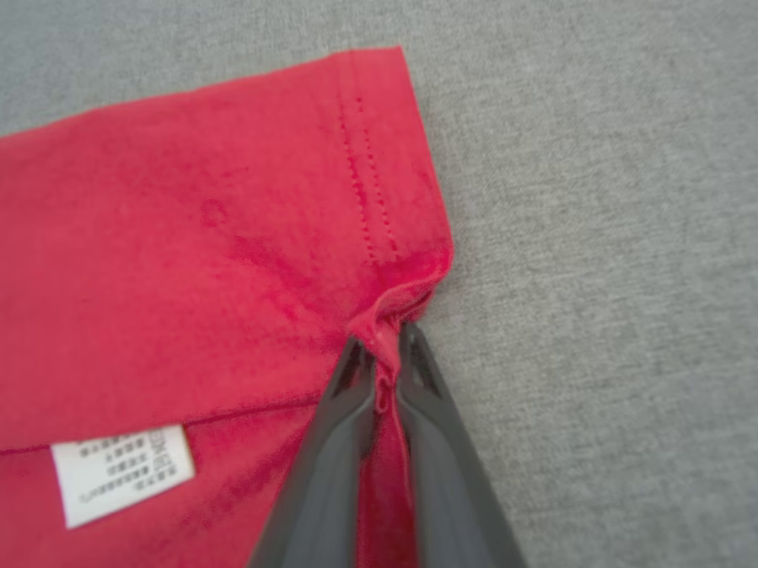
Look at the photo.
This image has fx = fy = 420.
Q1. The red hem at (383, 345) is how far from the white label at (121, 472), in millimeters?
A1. My estimate is 64 millimeters.

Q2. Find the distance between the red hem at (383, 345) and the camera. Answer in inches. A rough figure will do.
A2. 3 inches or so.

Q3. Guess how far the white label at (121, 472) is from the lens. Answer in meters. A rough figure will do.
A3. It's about 0.09 meters away.

